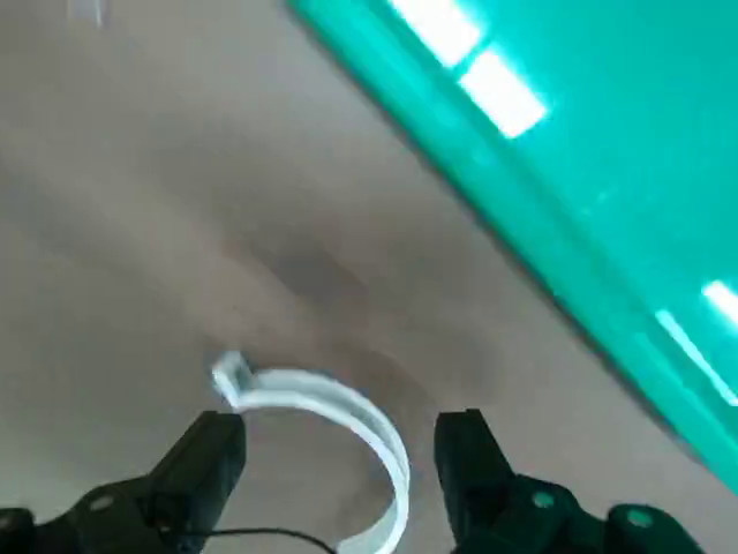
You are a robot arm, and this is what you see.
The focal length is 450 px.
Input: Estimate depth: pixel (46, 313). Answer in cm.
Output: approximately 22.2 cm
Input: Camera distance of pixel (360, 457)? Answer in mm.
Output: approximately 232 mm
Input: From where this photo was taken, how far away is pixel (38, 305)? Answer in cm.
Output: approximately 22.1 cm
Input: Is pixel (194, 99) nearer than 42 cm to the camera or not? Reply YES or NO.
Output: YES
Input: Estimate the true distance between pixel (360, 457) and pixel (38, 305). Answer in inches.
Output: approximately 7.1 in
